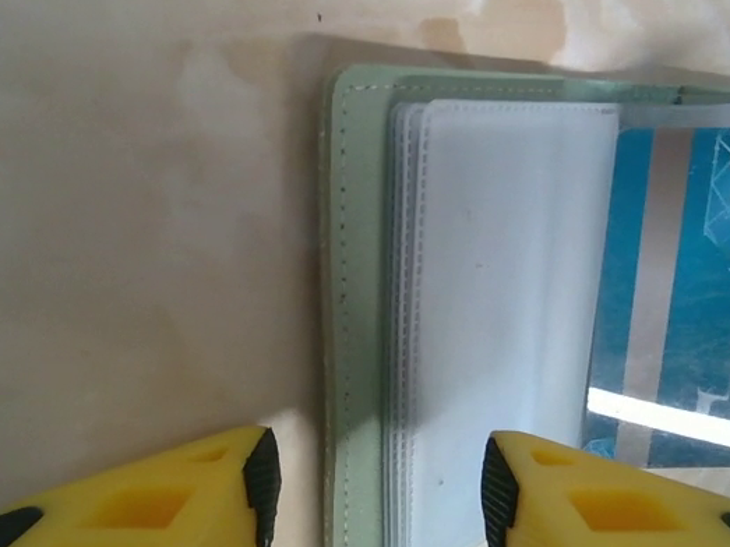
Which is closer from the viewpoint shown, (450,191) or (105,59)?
(105,59)

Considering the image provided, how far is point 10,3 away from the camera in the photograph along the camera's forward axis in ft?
0.206

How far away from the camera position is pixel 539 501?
66 millimetres

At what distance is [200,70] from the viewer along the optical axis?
7.6 cm

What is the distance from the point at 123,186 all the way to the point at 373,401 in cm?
5.6

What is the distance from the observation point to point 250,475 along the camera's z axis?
0.078 meters

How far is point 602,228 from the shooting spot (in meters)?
0.119

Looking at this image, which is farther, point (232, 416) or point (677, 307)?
point (677, 307)

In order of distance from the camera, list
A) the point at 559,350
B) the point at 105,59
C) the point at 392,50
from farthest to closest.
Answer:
the point at 559,350 > the point at 392,50 > the point at 105,59

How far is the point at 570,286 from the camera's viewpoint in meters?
0.118

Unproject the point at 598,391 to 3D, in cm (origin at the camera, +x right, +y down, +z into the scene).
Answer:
(5.6, 2.8, 13.1)

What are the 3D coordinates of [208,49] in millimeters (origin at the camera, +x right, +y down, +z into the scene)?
(-22, -31, 76)

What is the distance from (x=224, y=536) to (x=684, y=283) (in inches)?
4.31

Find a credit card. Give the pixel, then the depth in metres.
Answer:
(720, 293), 0.123 metres

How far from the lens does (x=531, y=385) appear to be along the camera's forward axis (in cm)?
11.9

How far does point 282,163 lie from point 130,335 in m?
0.034

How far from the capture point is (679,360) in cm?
12.9

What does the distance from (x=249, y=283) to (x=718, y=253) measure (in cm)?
10.2
